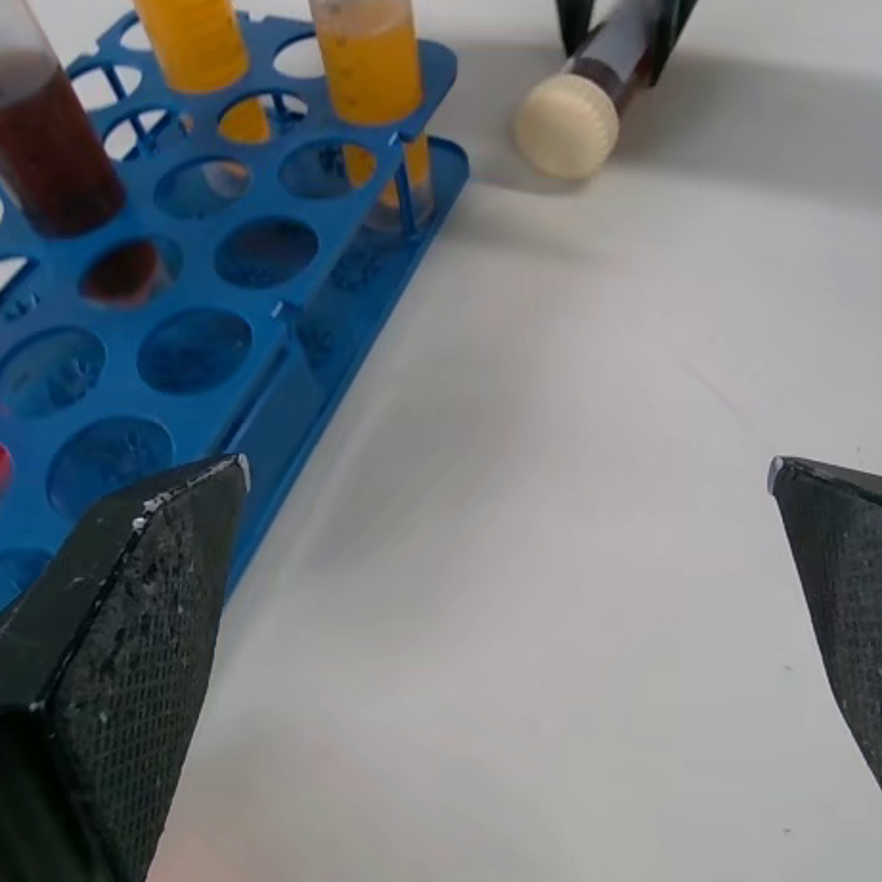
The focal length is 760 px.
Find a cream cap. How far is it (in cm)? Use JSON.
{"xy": [567, 125], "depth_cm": 24.7}
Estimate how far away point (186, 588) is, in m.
0.08
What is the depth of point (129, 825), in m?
0.07
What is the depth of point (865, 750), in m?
0.08
